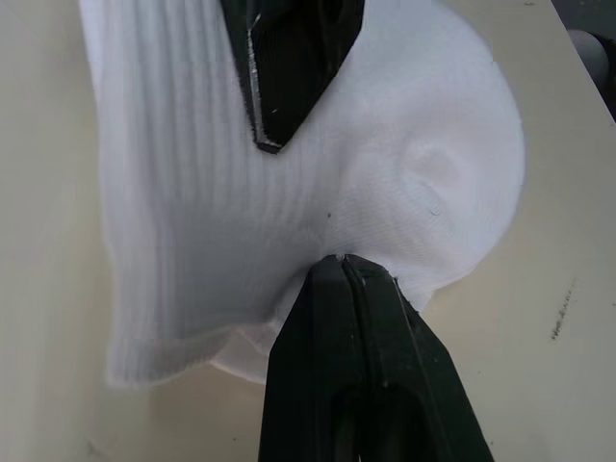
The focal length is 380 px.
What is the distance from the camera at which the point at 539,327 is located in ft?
0.387

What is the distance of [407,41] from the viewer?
0.316 feet

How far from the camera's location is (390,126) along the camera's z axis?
9.2 cm

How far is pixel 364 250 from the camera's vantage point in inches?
3.60

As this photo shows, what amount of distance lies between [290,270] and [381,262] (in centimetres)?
2.4

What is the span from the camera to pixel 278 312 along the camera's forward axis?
0.274 feet

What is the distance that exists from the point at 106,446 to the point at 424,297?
9.9cm

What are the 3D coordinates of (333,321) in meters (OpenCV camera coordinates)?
(0.004, 0.016, 0.064)

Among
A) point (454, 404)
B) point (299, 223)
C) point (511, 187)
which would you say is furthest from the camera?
point (511, 187)

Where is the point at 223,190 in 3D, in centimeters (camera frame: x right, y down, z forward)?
(-1.4, -0.7, 6.4)

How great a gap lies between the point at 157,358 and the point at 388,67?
0.270 feet

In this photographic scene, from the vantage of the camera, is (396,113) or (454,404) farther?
(396,113)

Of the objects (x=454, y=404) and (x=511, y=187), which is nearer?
(x=454, y=404)

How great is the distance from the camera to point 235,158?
0.064 meters

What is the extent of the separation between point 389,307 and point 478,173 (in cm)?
5.9

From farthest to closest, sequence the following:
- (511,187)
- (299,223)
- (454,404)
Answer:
(511,187) → (299,223) → (454,404)

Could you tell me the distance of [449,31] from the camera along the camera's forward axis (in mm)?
102

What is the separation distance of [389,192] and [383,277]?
26mm

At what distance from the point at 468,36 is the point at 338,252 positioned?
2.87 inches

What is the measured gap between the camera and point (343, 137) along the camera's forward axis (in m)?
0.086

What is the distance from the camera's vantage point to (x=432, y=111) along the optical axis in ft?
0.320

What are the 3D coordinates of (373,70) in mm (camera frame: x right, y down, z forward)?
(16, -38, 90)
